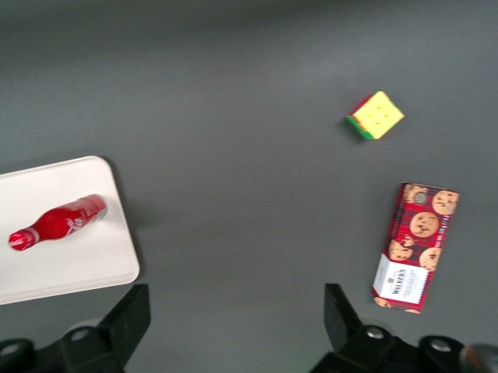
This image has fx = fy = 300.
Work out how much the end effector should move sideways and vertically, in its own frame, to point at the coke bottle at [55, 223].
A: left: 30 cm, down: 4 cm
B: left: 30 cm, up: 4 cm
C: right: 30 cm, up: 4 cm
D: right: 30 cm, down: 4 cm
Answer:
A: left: 30 cm, down: 4 cm
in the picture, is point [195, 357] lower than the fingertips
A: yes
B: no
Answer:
A: yes
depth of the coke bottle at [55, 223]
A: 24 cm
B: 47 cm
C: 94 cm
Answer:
B: 47 cm
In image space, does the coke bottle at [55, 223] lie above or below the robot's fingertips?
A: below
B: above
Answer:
B: above
